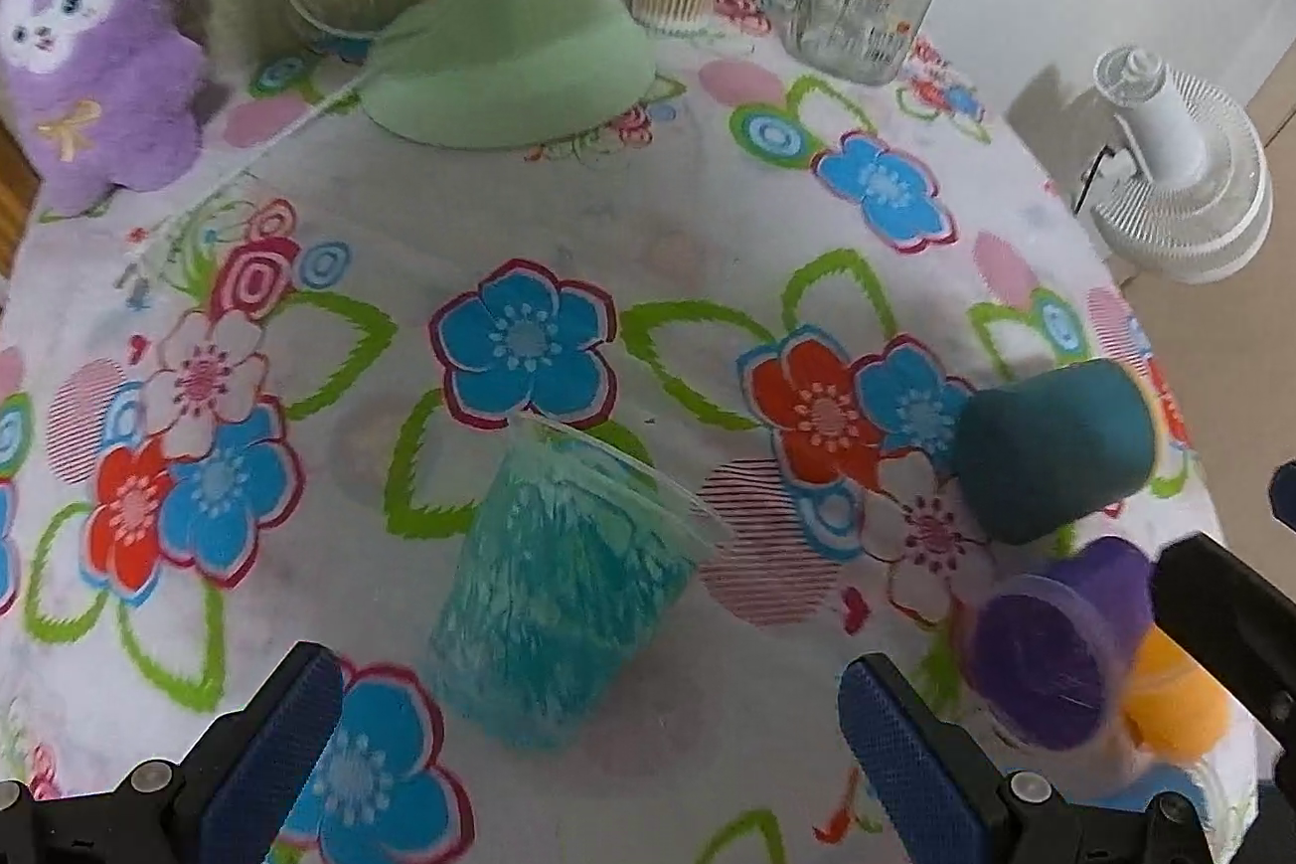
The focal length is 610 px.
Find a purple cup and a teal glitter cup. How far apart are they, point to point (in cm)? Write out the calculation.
Purple cup: pixel (1053, 644), depth ≈ 17.1 cm
Teal glitter cup: pixel (582, 542), depth ≈ 15.1 cm
Offset across the image ≈ 17.9 cm
Depth offset = 17.1 − 15.1 = 2.0 cm
Total distance = √(offset across the image² + depth offset²) = √(17.9² + 2.0²) = 18.0 cm
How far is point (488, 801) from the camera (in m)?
0.187
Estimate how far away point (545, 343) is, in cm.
24.2
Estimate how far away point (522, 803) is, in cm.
18.7
